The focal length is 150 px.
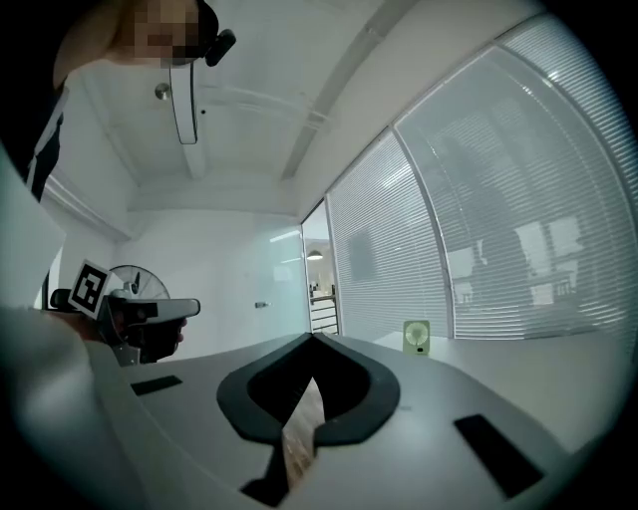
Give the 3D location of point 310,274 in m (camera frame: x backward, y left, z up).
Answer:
(-2.203, 0.138, -0.293)

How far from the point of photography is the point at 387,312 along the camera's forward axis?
98.0cm

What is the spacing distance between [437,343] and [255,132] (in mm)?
2572

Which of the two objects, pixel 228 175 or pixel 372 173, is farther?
pixel 228 175

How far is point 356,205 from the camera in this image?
121.4cm

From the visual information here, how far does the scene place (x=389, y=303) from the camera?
0.967 m

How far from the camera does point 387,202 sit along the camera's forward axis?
0.963m

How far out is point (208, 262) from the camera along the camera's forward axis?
63.03 inches

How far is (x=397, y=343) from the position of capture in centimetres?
72.5

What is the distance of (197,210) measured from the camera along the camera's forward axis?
1.665 m

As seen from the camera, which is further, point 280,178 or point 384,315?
point 280,178

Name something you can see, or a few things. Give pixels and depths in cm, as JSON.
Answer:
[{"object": "small green desk fan", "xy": [418, 338], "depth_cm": 57.1}]

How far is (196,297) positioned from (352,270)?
5.861 feet

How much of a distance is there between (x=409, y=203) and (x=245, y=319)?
197.2 centimetres

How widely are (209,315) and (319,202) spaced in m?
1.885

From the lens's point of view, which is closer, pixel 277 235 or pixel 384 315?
pixel 384 315

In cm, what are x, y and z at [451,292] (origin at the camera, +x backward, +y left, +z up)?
(-62.5, -68.1, -19.6)

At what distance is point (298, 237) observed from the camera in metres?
2.139
